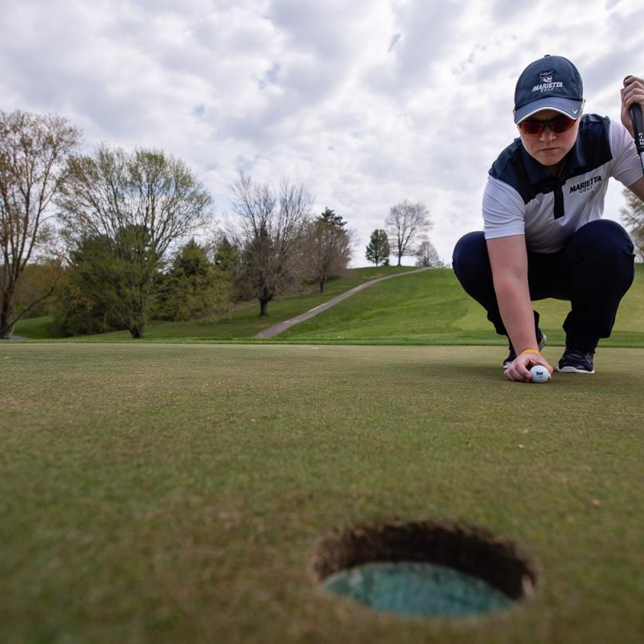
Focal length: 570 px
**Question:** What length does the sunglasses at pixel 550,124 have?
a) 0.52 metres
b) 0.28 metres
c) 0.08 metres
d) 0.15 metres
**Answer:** d)

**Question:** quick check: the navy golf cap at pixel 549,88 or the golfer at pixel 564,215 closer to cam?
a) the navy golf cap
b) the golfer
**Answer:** a)

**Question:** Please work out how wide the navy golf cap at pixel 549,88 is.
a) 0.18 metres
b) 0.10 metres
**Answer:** a)

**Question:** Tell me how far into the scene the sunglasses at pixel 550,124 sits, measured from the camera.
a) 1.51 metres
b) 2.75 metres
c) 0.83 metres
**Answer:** a)

